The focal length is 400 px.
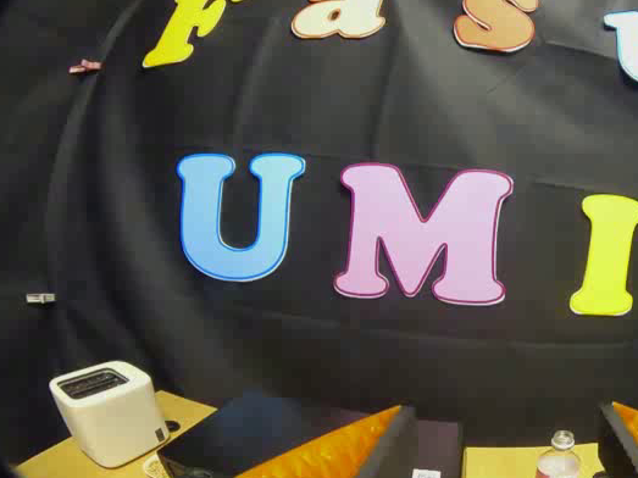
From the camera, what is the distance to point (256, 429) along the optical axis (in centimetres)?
48.7

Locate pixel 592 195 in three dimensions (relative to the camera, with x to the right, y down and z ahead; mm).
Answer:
(562, -113, 690)

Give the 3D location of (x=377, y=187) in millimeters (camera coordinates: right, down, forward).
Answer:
(118, -121, 816)

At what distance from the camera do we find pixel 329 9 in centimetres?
88.4

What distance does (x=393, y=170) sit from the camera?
807 mm

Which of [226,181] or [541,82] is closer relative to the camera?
[541,82]

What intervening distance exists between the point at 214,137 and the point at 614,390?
1170 millimetres

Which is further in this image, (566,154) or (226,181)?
(226,181)

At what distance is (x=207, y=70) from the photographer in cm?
95.9

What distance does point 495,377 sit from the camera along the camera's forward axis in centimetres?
74.4

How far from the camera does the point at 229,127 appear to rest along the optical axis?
36.35 inches

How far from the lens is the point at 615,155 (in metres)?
0.677

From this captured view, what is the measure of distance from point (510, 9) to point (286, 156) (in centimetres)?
67.8

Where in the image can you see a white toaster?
(107, 413)

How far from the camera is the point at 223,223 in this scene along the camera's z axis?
0.918 m

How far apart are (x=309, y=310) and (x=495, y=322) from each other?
0.398 meters

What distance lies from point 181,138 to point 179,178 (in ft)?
0.380
